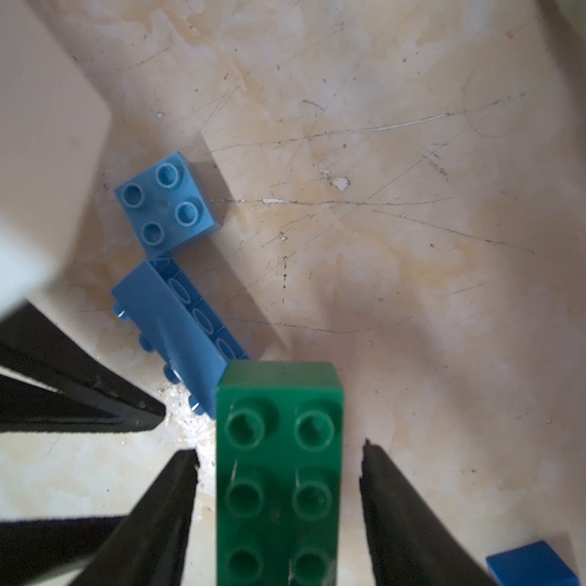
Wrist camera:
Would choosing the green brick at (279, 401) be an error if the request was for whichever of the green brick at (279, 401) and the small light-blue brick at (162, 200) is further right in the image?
no
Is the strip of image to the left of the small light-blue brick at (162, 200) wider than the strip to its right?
no
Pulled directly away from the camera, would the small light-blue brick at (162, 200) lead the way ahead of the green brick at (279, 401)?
yes
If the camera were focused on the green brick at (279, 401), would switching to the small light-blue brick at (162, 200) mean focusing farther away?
yes
